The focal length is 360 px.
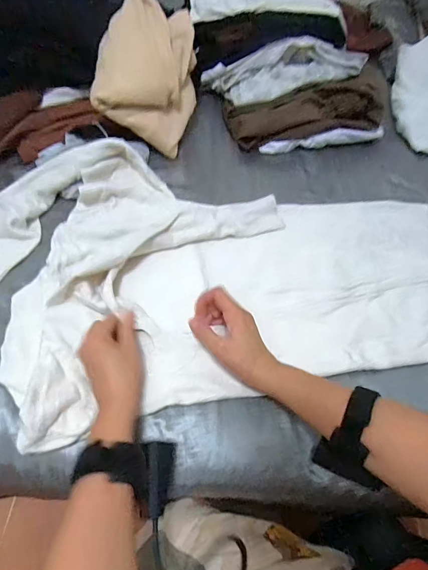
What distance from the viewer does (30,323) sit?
0.454 m

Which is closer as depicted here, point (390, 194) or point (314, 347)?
point (314, 347)

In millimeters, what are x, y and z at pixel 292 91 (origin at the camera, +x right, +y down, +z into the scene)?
(147, -362, 676)

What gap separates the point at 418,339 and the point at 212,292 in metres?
0.283

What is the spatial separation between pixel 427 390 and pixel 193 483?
311 millimetres

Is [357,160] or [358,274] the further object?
[357,160]

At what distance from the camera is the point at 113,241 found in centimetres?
51.4

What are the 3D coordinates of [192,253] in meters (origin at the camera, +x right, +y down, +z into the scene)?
(-0.032, -0.047, 0.538)

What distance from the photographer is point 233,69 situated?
691 millimetres

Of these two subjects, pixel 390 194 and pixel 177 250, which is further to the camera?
pixel 390 194

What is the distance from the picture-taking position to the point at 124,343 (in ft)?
1.368

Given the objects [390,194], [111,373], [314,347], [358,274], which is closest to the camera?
[111,373]

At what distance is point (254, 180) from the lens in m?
0.647

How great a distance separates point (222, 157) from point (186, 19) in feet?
0.744

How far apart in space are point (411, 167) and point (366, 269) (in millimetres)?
273

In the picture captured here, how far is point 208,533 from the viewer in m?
0.407

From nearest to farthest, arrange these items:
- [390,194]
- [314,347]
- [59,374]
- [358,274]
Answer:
[59,374] → [314,347] → [358,274] → [390,194]

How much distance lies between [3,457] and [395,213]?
0.656 m

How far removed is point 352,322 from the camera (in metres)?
0.486

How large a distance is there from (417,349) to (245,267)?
0.831 ft

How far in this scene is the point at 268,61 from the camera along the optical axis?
67.3 cm

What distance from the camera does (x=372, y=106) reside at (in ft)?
2.146

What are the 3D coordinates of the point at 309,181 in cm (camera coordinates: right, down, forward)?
(17.4, -18.8, 65.6)
